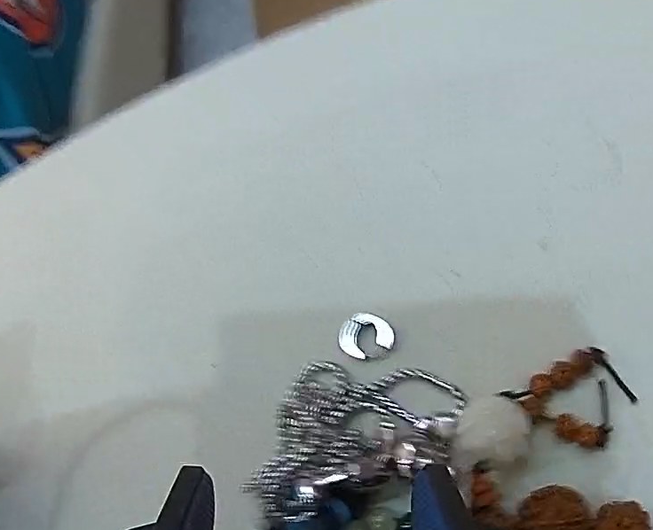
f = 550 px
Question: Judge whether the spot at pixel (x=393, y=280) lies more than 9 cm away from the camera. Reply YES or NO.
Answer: YES

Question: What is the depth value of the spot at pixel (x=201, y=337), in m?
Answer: 0.175 m

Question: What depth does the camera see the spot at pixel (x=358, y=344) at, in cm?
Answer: 15.5 cm

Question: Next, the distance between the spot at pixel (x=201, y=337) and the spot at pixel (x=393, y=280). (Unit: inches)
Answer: 2.6 in

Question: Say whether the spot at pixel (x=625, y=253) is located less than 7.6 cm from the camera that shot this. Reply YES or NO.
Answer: NO

